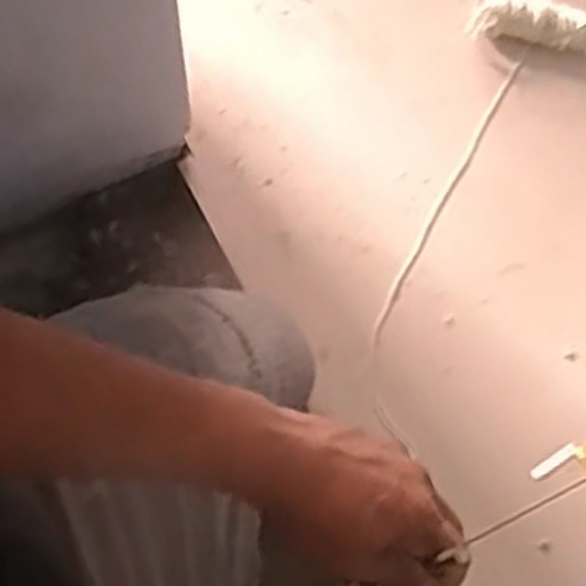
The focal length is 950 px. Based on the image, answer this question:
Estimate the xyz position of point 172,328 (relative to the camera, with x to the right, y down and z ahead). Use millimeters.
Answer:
(-76, 22, 593)

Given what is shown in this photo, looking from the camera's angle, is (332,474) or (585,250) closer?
(332,474)

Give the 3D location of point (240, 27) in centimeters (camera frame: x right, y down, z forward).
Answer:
(-4.4, -22.2, 79.3)

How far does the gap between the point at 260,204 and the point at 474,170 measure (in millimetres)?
172

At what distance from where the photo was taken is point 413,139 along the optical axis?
0.768 meters

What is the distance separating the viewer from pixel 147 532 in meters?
0.473

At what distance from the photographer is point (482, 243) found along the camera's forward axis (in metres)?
0.744

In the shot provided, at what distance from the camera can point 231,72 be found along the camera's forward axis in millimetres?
779

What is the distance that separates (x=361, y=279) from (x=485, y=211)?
113mm

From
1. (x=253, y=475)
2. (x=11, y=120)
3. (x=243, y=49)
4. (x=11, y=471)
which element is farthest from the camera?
(x=243, y=49)

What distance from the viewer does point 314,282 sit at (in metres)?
0.729

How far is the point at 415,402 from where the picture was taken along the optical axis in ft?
2.282

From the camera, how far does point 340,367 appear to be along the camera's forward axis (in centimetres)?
70.2

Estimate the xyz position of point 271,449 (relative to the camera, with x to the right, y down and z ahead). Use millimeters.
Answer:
(-10, 75, 453)

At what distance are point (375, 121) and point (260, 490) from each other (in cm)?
40.0

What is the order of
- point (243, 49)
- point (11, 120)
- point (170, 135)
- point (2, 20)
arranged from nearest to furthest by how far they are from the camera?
point (2, 20) < point (11, 120) < point (170, 135) < point (243, 49)

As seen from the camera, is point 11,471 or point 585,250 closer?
point 11,471

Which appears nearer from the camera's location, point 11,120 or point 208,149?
point 11,120

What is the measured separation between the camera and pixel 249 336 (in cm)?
61.3

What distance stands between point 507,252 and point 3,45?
0.405m

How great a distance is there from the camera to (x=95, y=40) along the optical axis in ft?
1.850

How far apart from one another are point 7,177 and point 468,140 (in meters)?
0.361

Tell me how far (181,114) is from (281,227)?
4.72 inches
